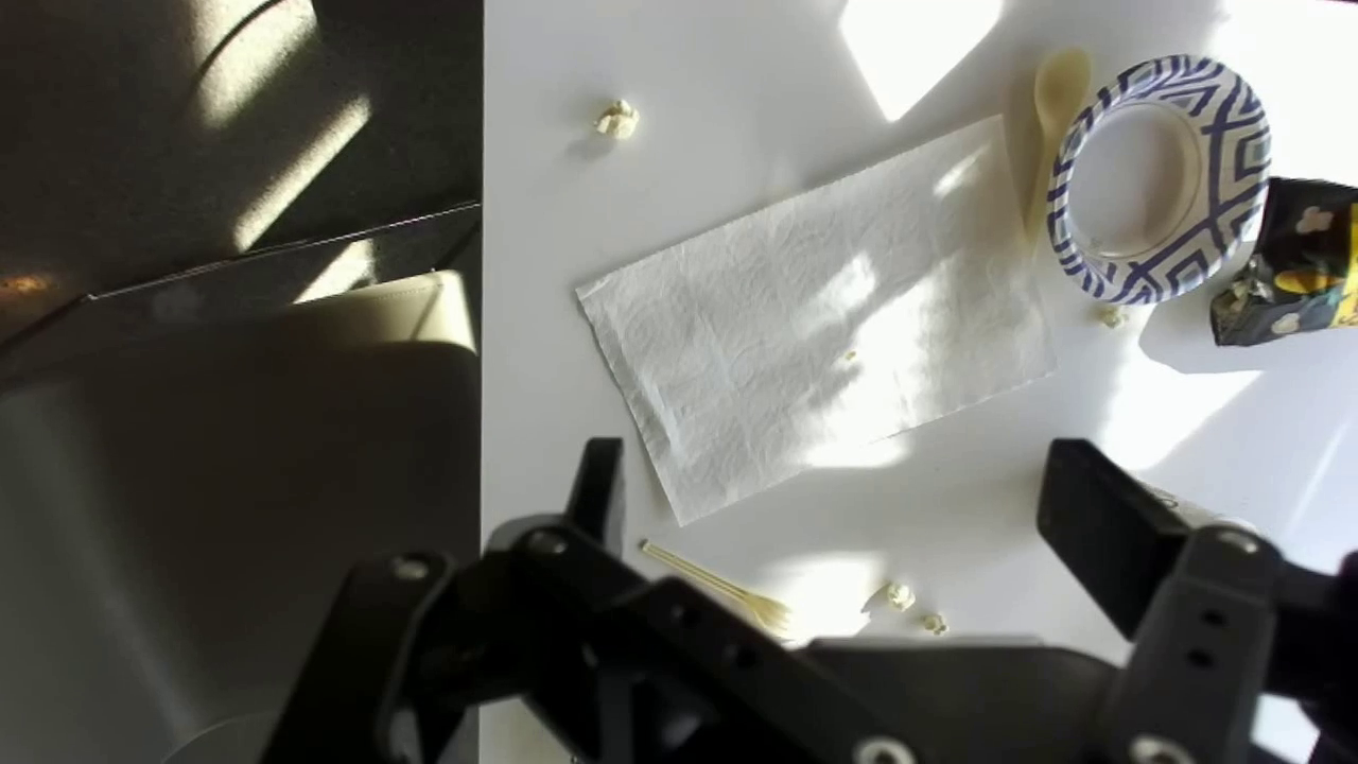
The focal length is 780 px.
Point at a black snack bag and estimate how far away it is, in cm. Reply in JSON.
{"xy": [1300, 260], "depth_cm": 50.6}
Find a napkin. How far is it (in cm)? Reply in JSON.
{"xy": [785, 329], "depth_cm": 50.4}
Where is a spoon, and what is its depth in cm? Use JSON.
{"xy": [1061, 96], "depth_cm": 48.0}
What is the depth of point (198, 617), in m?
0.822
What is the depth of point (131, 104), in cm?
106.6
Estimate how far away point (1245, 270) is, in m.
0.521
